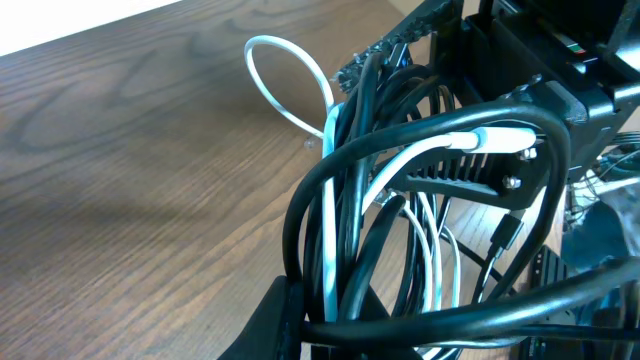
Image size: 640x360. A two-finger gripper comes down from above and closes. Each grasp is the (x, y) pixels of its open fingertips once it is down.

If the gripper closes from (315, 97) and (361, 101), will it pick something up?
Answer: No

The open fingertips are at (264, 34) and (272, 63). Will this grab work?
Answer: No

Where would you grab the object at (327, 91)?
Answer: [[284, 55], [302, 65]]

